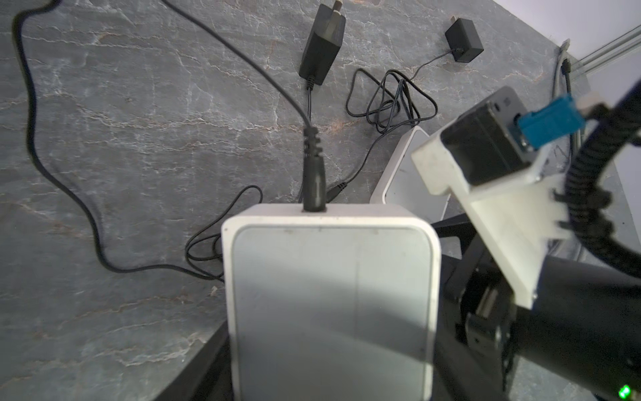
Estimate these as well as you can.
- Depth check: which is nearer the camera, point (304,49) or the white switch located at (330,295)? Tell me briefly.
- The white switch located at (330,295) is in front.
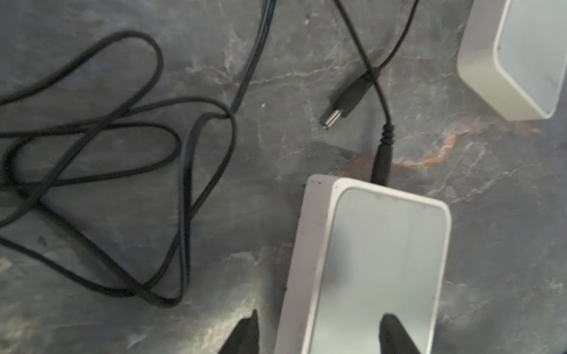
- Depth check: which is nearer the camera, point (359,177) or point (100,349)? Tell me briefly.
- Point (100,349) is in front.
